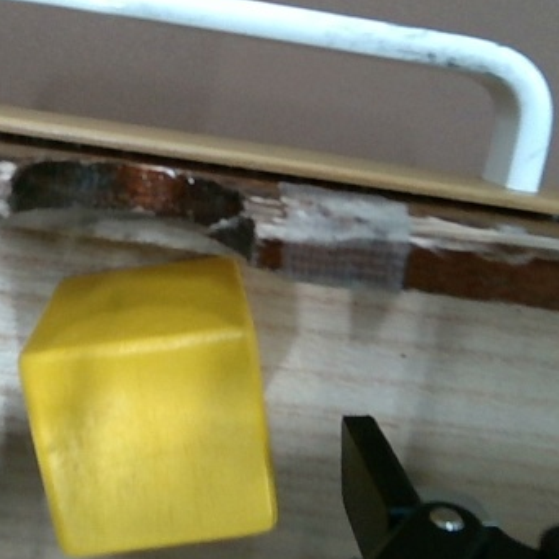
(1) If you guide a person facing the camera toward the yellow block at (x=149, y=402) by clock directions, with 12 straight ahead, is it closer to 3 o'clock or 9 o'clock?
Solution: 3 o'clock
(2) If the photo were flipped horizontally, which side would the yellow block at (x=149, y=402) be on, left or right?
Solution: right
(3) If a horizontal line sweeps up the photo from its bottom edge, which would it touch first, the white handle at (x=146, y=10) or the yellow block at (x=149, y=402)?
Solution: the yellow block
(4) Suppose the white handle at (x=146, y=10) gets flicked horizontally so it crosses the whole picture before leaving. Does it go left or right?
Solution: right
